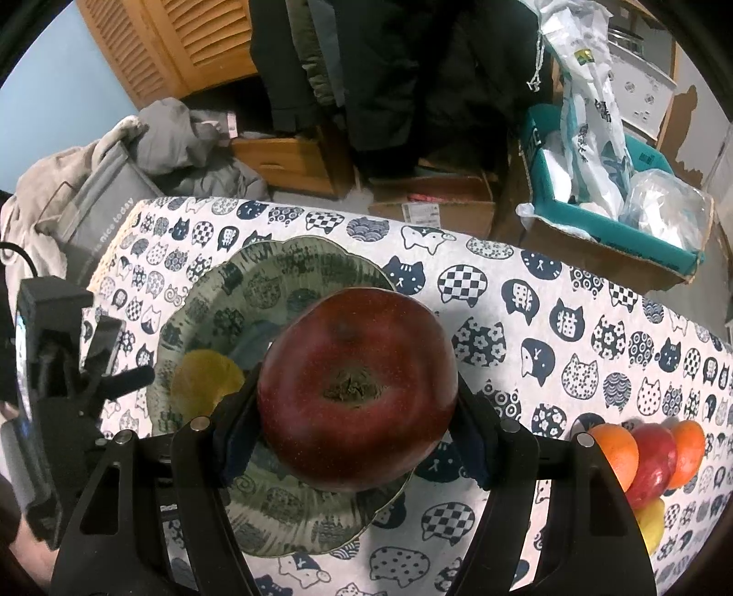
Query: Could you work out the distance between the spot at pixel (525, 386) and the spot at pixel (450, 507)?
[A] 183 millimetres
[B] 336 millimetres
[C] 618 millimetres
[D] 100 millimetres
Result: D
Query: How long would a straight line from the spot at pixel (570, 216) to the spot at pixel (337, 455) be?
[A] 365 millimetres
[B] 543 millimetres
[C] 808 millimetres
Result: A
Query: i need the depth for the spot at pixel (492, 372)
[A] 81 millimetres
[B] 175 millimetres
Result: B
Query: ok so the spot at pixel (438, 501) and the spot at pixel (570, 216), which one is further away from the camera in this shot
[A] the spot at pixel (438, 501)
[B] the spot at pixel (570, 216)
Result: B
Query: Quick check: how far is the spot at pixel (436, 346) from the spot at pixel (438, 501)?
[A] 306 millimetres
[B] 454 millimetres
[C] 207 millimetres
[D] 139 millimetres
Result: D
